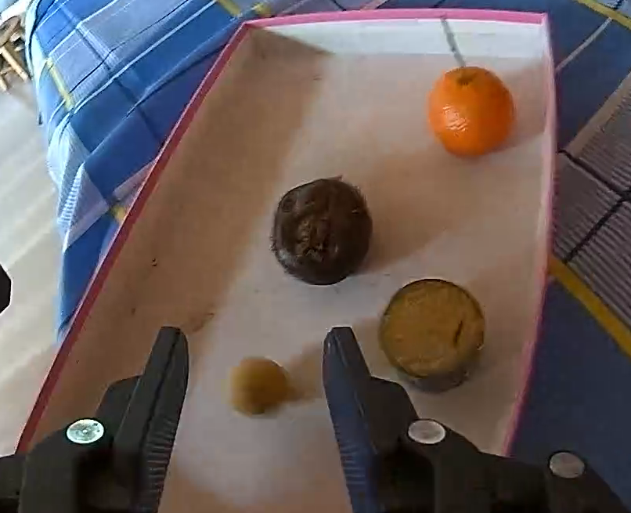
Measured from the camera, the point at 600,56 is 0.22 metres away.
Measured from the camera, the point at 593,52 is 0.22 metres away.
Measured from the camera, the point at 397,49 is 0.26 metres away.
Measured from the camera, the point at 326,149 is 0.24 metres away.
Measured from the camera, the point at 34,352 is 0.97 metres away.
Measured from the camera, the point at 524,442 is 0.15 metres away.
